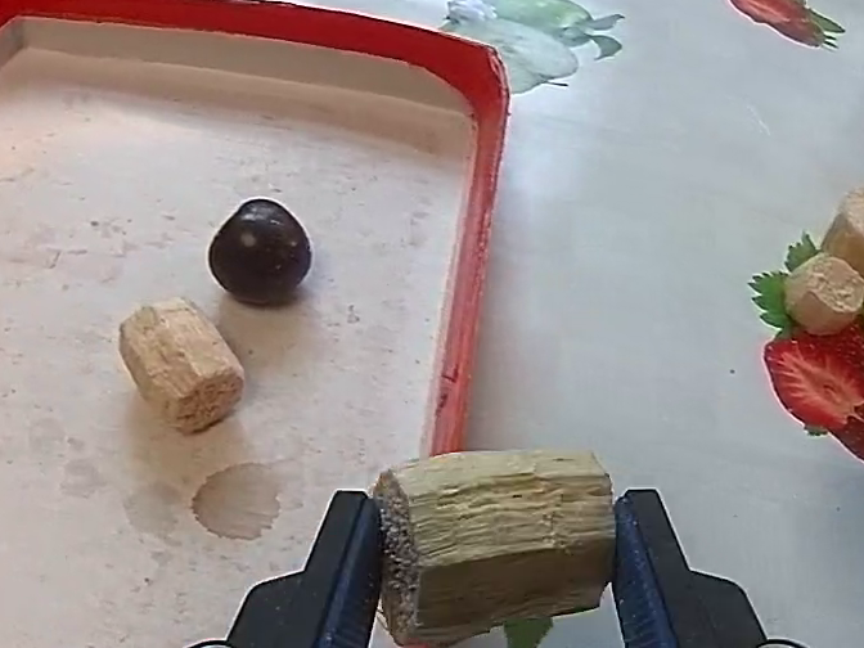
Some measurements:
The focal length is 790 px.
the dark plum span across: 3cm
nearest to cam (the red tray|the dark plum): The dark plum
